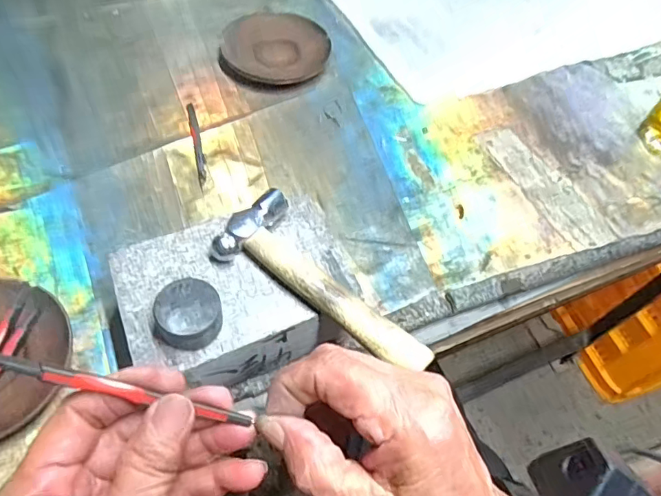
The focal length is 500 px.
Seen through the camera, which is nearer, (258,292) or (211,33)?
(258,292)

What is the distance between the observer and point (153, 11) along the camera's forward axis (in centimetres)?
55.7

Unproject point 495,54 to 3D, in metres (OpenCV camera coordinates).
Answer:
(0.187, -0.222, 0.596)

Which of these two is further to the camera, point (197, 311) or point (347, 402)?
point (197, 311)

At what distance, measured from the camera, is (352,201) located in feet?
1.453

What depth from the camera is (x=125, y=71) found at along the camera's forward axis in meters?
0.500

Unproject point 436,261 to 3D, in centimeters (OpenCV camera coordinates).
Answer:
(8.5, 1.1, 41.5)

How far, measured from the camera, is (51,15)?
1.777 ft

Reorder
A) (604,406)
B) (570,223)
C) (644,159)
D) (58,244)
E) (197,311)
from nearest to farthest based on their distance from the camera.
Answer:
(197,311), (58,244), (570,223), (644,159), (604,406)

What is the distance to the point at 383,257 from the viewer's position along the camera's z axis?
16.18 inches

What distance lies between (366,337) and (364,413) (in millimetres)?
110

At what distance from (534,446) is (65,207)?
34.10 inches

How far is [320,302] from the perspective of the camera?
29.9 cm

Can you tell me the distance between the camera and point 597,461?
177 millimetres

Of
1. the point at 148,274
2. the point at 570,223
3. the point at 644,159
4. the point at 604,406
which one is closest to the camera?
the point at 148,274

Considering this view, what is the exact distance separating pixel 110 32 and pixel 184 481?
506mm

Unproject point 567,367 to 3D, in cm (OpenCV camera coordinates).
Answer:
(45.7, 23.3, 100.6)

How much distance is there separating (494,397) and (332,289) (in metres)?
0.764

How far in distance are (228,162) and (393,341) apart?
24.1 centimetres

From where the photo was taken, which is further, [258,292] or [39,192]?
[39,192]

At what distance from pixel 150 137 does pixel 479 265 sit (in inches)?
12.33

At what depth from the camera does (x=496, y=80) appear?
56.4 centimetres

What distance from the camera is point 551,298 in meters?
0.429
